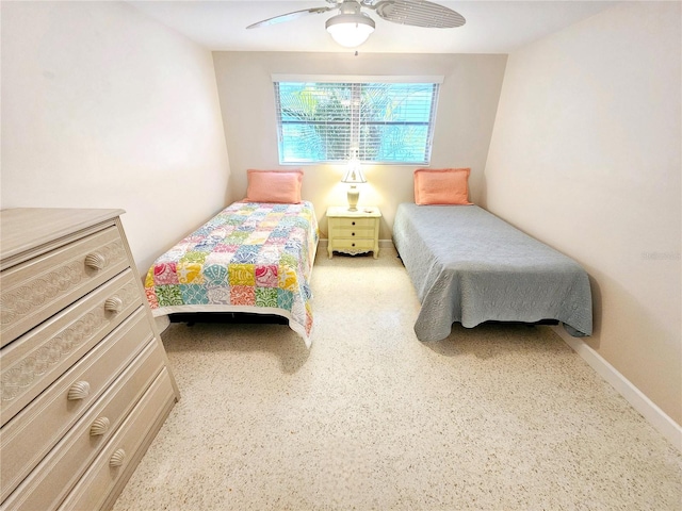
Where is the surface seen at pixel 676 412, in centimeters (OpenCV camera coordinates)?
(152, 71, 123)

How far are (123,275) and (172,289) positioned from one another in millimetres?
639

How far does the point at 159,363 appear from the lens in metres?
1.26

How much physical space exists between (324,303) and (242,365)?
811 millimetres

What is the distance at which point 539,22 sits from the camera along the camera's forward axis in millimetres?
1867

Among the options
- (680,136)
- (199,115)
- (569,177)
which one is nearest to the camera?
(680,136)

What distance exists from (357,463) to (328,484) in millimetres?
143

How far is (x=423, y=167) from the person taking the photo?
3.06 meters

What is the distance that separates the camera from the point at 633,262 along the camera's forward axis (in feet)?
4.66

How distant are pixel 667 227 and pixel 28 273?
7.96ft

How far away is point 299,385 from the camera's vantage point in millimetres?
1523

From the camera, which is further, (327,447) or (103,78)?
(103,78)

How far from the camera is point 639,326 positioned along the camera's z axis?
1.39 m

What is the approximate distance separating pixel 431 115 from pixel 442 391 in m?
2.69

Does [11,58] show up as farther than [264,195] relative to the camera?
No

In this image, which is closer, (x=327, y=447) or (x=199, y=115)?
(x=327, y=447)

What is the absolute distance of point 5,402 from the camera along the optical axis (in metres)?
0.66

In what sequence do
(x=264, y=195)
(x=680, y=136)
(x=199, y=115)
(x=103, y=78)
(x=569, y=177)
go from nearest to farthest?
1. (x=680, y=136)
2. (x=103, y=78)
3. (x=569, y=177)
4. (x=199, y=115)
5. (x=264, y=195)

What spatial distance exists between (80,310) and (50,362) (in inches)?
6.3

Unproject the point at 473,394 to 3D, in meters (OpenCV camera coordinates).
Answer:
(0.72, 0.76, 1.47)

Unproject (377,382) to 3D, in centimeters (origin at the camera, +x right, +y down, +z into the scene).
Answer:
(21, 73, 154)

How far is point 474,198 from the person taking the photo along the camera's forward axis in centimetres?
318

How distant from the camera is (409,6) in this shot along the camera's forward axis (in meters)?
1.20
